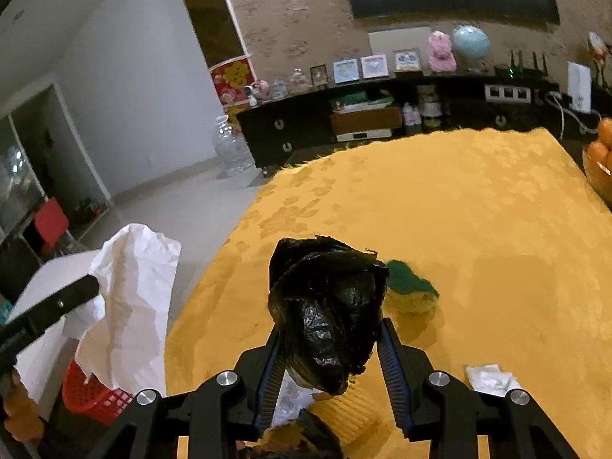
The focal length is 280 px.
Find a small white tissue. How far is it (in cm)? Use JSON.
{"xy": [486, 379], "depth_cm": 16.7}
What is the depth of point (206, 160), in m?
2.14
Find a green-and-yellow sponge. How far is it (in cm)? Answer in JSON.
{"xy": [411, 294], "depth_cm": 22.1}
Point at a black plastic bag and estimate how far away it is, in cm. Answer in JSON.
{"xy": [327, 294], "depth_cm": 10.0}
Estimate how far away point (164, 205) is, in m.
1.86
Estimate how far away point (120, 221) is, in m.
2.07
